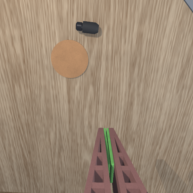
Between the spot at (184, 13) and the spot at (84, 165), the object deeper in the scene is the spot at (84, 165).
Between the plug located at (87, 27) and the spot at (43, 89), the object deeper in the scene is the spot at (43, 89).
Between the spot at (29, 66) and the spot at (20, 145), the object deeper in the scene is the spot at (20, 145).
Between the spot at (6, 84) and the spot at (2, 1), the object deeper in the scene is the spot at (6, 84).
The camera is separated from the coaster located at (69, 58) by 33.2 cm.
